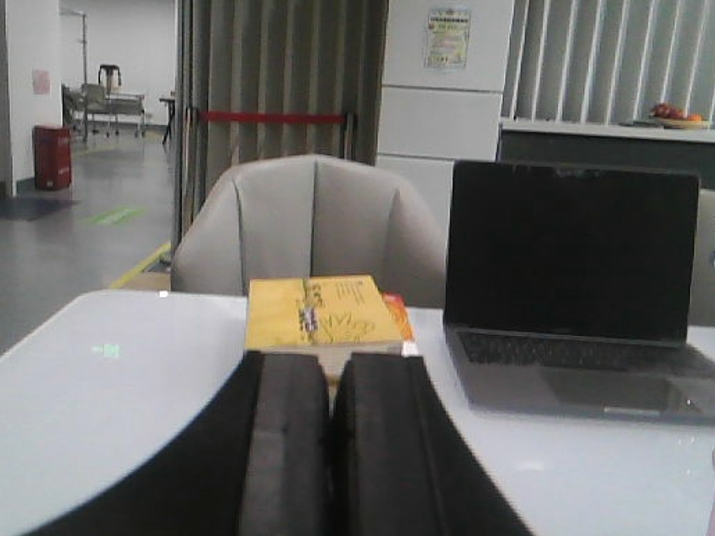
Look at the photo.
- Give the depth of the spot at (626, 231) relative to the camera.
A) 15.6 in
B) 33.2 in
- B
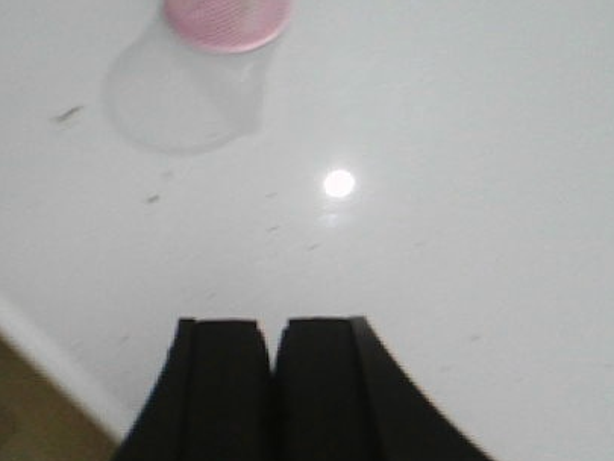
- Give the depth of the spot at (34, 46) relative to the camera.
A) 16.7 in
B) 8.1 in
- A
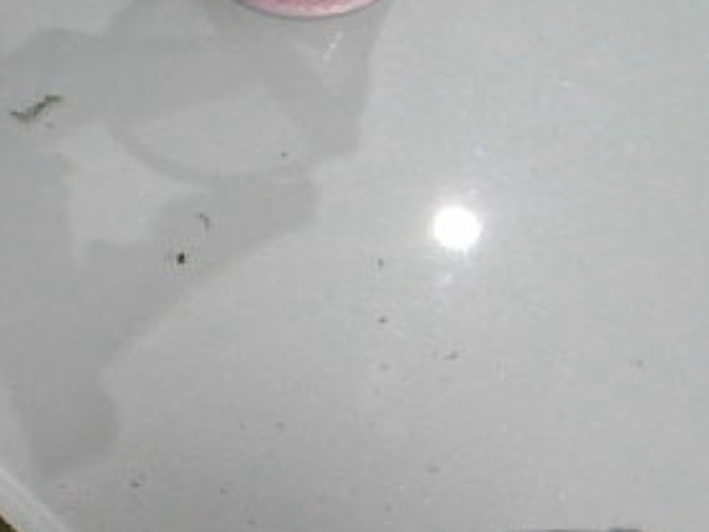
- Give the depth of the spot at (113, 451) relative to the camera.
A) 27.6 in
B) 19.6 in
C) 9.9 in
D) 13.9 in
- D
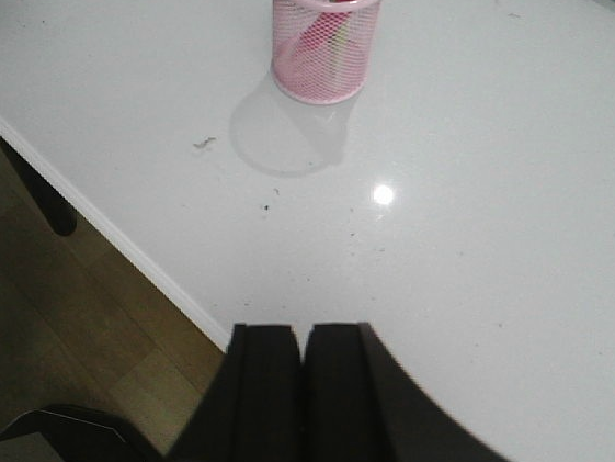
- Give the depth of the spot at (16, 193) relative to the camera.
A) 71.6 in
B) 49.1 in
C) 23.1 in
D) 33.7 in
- B
